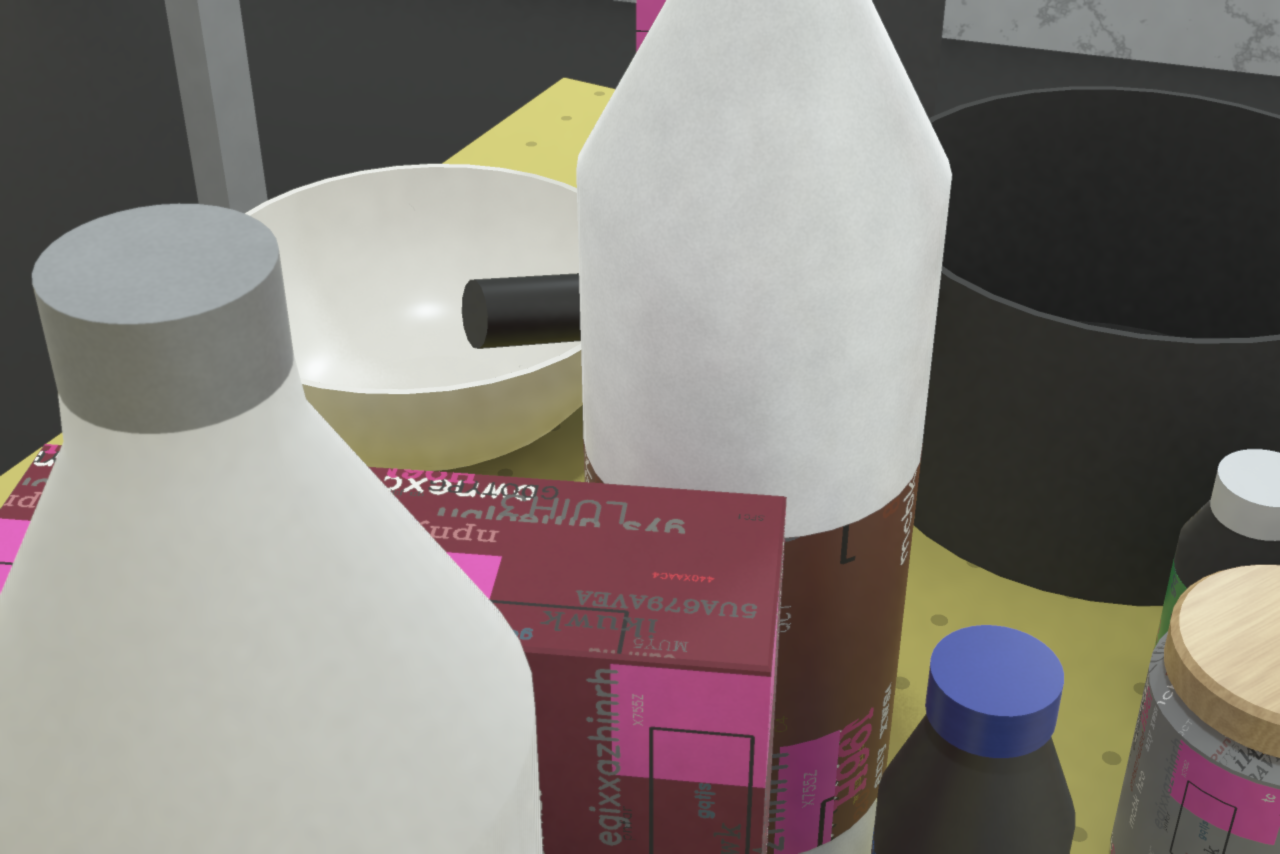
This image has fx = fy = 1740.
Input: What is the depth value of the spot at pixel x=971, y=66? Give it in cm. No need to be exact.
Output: 311 centimetres
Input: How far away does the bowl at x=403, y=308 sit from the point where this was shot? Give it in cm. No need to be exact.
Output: 77 centimetres
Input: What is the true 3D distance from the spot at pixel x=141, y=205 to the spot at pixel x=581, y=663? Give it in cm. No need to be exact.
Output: 251 centimetres
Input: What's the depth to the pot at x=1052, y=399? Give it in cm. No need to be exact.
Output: 59 centimetres
